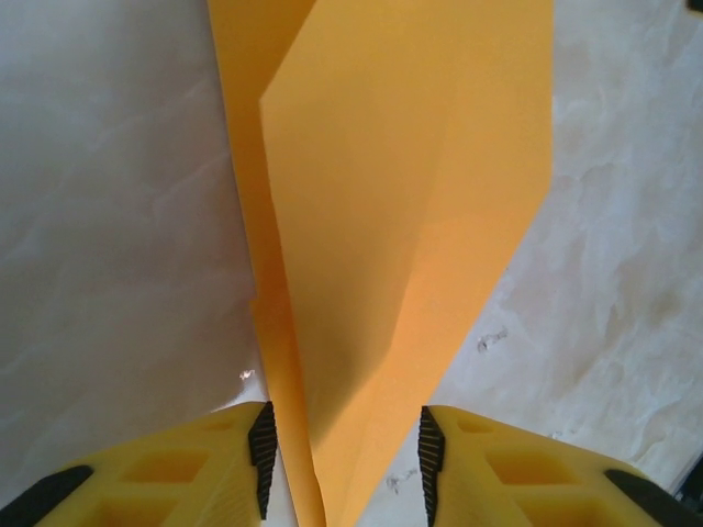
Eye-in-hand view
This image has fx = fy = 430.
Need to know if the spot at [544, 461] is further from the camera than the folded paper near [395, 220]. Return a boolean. false
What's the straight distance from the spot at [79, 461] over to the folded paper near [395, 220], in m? around 0.080 meters
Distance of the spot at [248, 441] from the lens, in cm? around 7.2 centimeters
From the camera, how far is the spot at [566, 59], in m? around 0.130 meters
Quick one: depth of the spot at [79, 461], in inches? around 2.6 inches
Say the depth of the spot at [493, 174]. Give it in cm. around 12.4 centimeters
